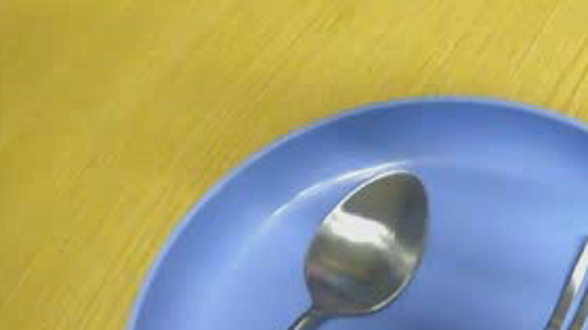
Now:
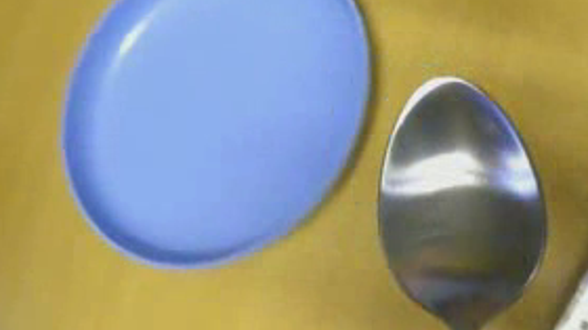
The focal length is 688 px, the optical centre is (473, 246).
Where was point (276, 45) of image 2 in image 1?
[553, 269]
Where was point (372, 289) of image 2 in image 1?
out of view
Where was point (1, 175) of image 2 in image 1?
out of view
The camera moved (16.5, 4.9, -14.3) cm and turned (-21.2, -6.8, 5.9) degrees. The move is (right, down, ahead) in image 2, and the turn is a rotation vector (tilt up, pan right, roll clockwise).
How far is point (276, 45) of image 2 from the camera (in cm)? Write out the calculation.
In image 1: (553, 269)
Lens distortion: too large to triangulate
Depth ≈ 36.8 cm
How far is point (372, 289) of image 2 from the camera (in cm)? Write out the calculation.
In image 1: out of view, so can't triangulate
Depth ≈ 35.0 cm
